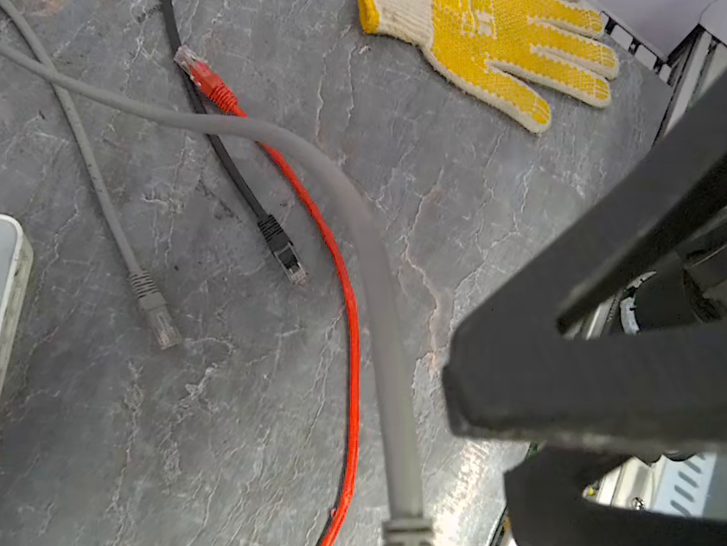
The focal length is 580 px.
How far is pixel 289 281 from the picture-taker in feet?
1.22

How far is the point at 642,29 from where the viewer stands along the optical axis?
62.1cm

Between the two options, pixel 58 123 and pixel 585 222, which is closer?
pixel 585 222

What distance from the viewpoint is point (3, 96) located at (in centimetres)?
36.8

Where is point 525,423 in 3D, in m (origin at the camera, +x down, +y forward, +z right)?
(0.019, 0.073, 0.021)

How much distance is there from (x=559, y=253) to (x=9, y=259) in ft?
1.00

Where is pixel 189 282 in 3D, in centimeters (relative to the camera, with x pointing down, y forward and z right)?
(0.8, 35.3, -10.1)

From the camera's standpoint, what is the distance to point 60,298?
1.083 ft

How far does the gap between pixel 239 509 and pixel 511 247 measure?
0.25 m

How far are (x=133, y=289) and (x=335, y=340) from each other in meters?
0.12

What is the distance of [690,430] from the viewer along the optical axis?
0.06 meters

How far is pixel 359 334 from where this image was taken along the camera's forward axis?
36.9cm

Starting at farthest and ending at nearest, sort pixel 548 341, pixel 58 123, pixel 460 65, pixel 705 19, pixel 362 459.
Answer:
pixel 705 19 → pixel 460 65 → pixel 58 123 → pixel 362 459 → pixel 548 341

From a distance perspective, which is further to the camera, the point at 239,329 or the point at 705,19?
the point at 705,19

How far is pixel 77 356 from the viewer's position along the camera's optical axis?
0.32 m

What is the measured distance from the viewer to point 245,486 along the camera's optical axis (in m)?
0.32

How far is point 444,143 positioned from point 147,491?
0.979ft

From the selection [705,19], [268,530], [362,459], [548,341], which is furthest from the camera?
[705,19]

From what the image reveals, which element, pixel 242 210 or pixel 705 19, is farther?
pixel 705 19

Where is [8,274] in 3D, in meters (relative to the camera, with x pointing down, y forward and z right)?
(0.004, 0.307, -0.177)

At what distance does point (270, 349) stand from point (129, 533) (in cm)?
11.9

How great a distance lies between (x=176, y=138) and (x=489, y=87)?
0.23 m

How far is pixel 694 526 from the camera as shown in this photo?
9.4 cm
